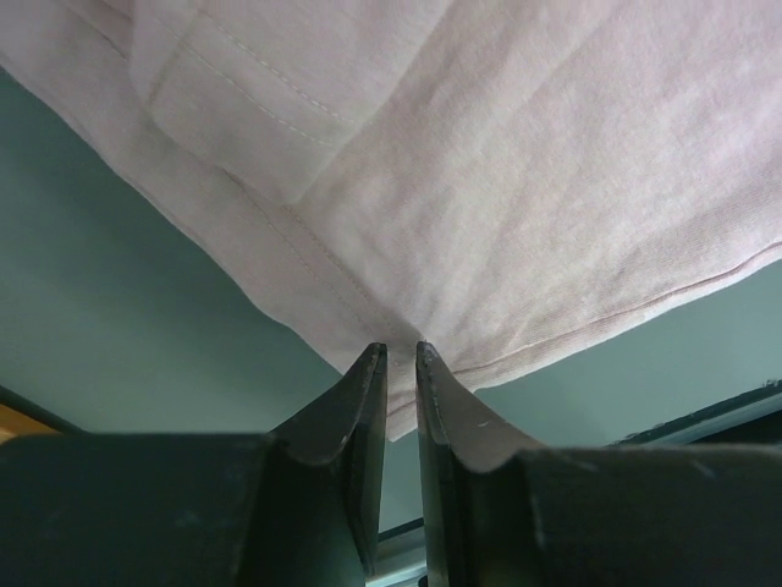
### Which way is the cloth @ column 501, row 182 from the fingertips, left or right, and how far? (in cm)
right 2.6

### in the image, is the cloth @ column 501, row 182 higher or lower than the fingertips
higher

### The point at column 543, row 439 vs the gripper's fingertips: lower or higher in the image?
lower

